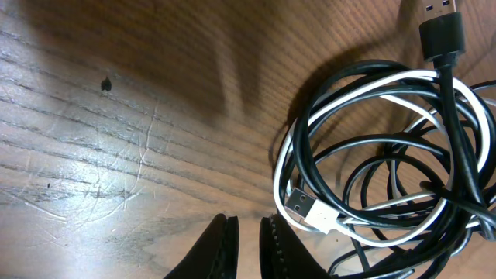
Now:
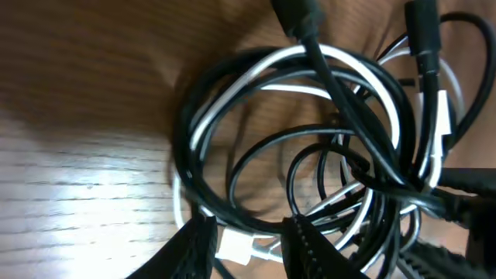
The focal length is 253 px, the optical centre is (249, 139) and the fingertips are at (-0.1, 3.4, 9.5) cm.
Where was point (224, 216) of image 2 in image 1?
[318, 190]
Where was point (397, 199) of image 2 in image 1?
[471, 213]
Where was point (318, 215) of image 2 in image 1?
[383, 211]
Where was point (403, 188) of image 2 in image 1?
[478, 205]
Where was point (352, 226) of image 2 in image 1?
[420, 227]
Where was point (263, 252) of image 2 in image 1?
[343, 228]
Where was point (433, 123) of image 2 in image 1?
out of view
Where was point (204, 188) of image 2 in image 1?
[311, 163]
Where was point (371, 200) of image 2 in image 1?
[442, 210]
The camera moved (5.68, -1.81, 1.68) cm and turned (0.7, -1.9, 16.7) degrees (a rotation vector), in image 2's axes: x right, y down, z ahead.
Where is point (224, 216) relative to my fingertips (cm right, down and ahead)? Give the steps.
Match in image 1: (318, 190)
Lens distortion: small
Without the rotation = (318, 190) rotated by (-0.7, 1.9, -16.7) degrees = (340, 170)
Parallax in x = 340 - 224 = 116 px
Pixels from centre = 340 - 249 = 91 px
Depth = (focal length · move right - pixels from centre · move ahead) / parallax = (253 · 5.68 - 91 · 1.68) / 116 = (1437.04 - 152.88) / 116 = 1284.16 / 116 = 11.1 cm
Right of the camera = (x - centre x) · depth / focal length = (224 - 249) · 11.1 / 253 = -1.1 cm
Down from the camera = (y - centre y) · depth / focal length = (216 - 139) · 11.1 / 253 = 3.4 cm
Offset = (right, down, depth) - fingertips = (-1.1, 3.4, 11.1) - (-0.1, 3.4, 9.5) = (-1.0, 0.0, 1.6) cm
Is that point where the fingertips would close? maybe
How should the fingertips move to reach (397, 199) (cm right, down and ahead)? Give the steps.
Match in image 1: (471, 213)
Lens distortion: small
Without the rotation = (471, 213) rotated by (-0.7, 1.9, -16.7) degrees = (500, 148)
Parallax in x = 500 - 397 = 103 px
Pixels from centre = 500 - 249 = 251 px
Depth = (focal length · move right - pixels from centre · move ahead) / parallax = (253 · 5.68 - 251 · 1.68) / 103 = (1437.04 - 421.68) / 103 = 1015.36 / 103 = 9.9 cm
Right of the camera = (x - centre x) · depth / focal length = (397 - 249) · 9.9 / 253 = 5.8 cm
Down from the camera = (y - centre y) · depth / focal length = (199 - 139) · 9.9 / 253 = 2.3 cm
Offset = (right, down, depth) - fingertips = (5.8, 2.3, 9.9) - (-0.1, 3.4, 9.5) = (5.9, -1.1, 0.4) cm
Is that point where the fingertips would close? no
